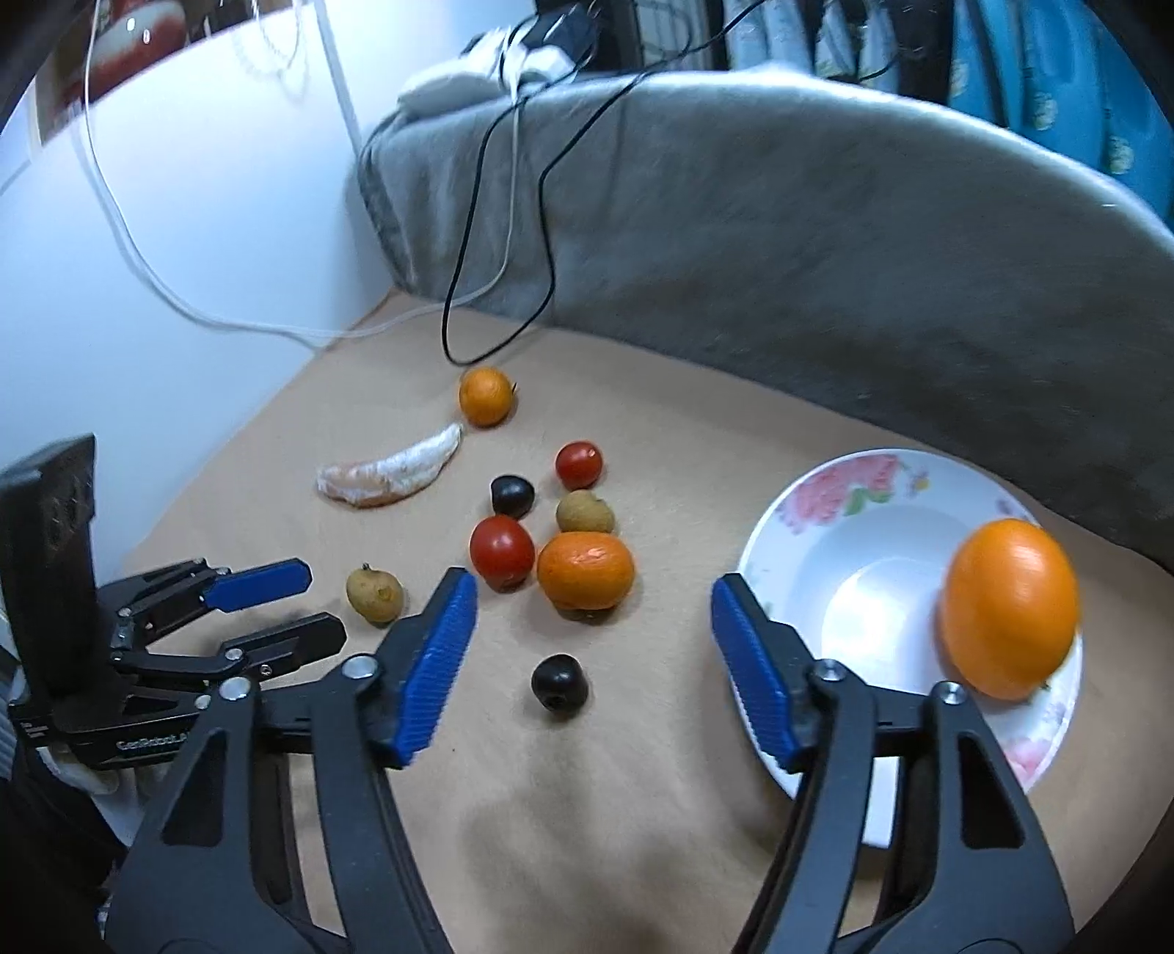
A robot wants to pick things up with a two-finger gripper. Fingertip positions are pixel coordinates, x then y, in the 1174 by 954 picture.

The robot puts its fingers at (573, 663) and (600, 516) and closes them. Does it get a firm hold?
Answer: Yes

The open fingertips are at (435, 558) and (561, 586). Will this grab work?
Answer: No

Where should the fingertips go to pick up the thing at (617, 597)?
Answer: [[515, 583], [670, 578]]

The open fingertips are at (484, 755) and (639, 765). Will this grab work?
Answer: No

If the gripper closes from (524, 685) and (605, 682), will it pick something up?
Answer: Yes

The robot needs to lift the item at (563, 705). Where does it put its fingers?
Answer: [[520, 718], [605, 654]]

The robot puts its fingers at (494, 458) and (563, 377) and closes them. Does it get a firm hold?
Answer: No

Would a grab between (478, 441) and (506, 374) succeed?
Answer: Yes

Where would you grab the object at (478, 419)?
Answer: [[450, 421], [528, 390]]

